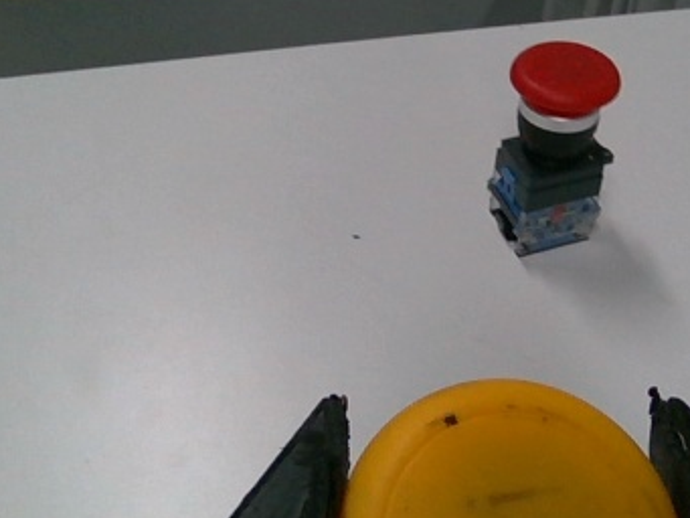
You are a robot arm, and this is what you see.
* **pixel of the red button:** column 555, row 166
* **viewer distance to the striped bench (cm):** striped bench not visible
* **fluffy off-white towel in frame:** no
